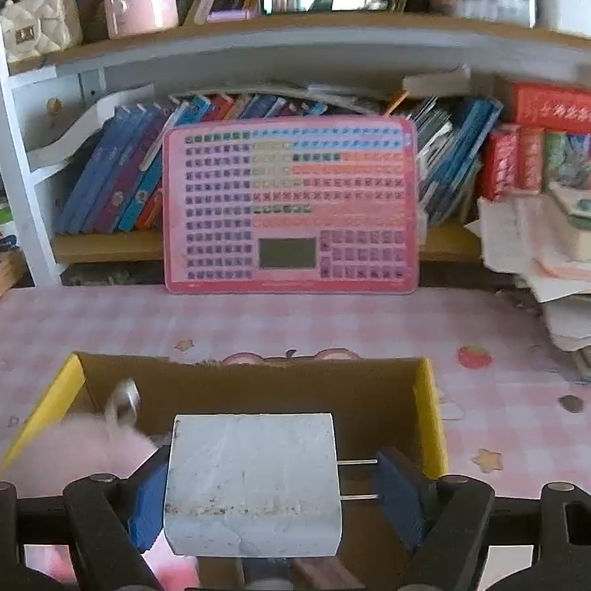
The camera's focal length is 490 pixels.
Would it be a mistake to say the pink keyboard toy is bigger than the small white cube at [251, 484]? Answer: No
At the same distance, could all of the pink keyboard toy be captured in a frame sized to just contain the small white cube at [251, 484]? Answer: No
